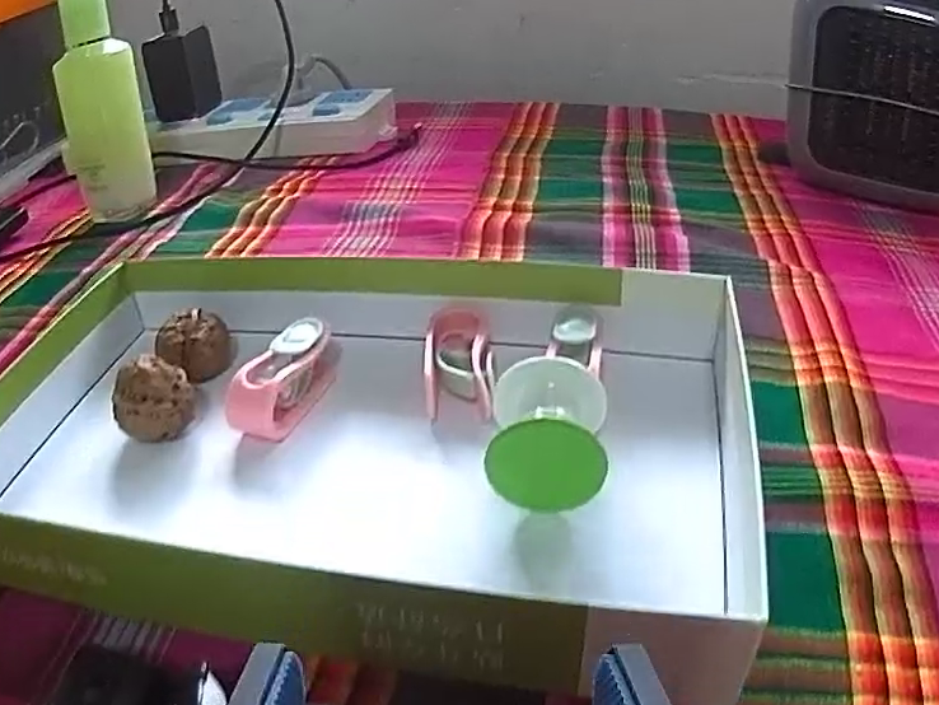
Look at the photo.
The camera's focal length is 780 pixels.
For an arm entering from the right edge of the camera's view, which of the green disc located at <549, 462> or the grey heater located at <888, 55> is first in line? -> The grey heater
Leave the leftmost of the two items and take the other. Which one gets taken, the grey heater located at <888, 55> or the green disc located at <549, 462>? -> The grey heater
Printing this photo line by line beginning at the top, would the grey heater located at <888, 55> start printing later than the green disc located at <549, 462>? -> No
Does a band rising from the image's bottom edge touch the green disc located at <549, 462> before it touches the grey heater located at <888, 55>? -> Yes
